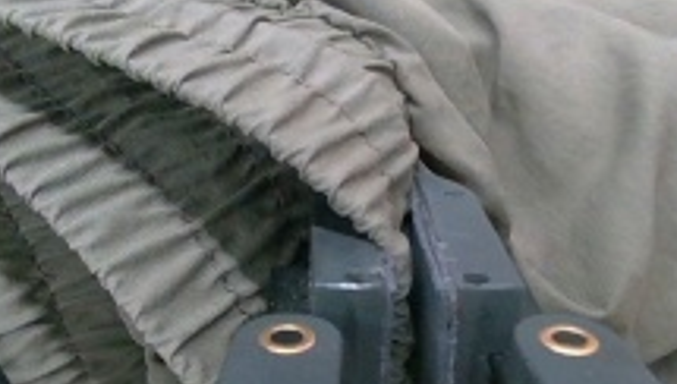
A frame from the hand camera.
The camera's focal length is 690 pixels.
spatial distance the surface at column 659, row 51 to the waistband at column 181, row 64 - 4 inches
the cloth at column 640, row 92 distance from lens - 6 inches
farther item, the surface at column 587, row 80 vs the waistband at column 181, row 64 - the surface at column 587, row 80
